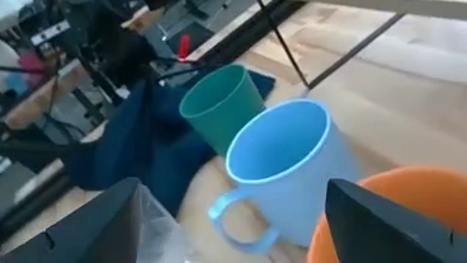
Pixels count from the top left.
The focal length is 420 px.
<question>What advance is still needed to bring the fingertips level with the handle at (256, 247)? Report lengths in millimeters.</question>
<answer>176 mm</answer>
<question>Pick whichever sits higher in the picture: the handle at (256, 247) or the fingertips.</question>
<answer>the fingertips</answer>
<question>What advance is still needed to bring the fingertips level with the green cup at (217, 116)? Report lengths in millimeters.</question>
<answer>266 mm</answer>
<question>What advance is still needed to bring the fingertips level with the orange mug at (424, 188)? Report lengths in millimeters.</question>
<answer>85 mm</answer>
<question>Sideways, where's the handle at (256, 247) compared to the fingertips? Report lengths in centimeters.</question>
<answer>3.0 cm right</answer>
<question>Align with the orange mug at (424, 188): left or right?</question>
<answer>right</answer>
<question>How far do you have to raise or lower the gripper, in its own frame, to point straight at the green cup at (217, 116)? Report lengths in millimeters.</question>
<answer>71 mm down</answer>
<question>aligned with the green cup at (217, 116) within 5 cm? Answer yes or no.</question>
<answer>no</answer>
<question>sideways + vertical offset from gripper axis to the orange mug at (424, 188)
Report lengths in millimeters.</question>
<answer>98 mm right; 46 mm down</answer>
